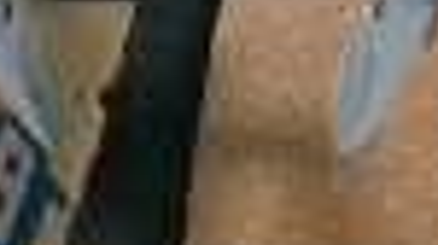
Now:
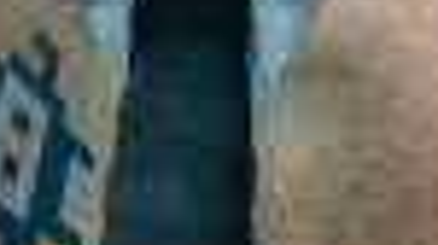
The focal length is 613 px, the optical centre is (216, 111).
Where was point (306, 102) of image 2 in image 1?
hidden
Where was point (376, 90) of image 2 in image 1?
hidden
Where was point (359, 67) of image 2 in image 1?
hidden
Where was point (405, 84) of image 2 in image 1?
hidden
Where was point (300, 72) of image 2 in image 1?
hidden
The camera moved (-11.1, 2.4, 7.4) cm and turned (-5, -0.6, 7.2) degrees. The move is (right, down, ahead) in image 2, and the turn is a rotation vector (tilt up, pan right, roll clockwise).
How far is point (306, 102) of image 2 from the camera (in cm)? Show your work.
In image 1: hidden, so can't triangulate
Estimated depth ≈ 29.7 cm
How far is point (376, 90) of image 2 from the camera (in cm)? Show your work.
In image 1: hidden, so can't triangulate
Estimated depth ≈ 28.9 cm
